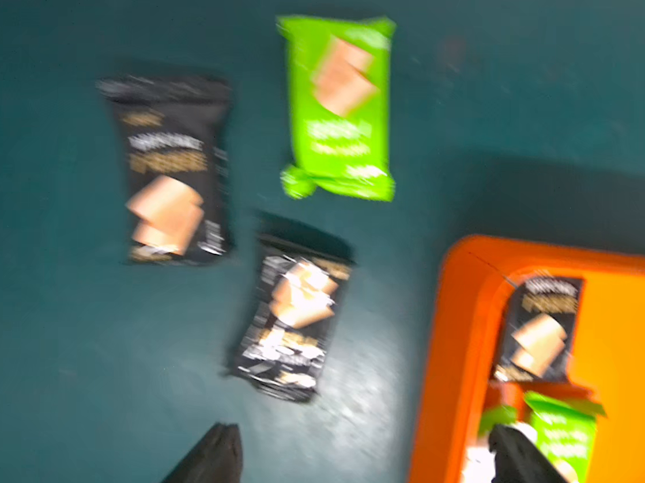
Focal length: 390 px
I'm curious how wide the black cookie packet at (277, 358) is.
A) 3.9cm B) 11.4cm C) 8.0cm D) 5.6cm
A
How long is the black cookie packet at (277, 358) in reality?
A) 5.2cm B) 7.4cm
B
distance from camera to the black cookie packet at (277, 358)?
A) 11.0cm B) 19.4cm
B
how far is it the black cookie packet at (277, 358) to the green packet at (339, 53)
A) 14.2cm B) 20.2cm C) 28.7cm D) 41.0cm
A
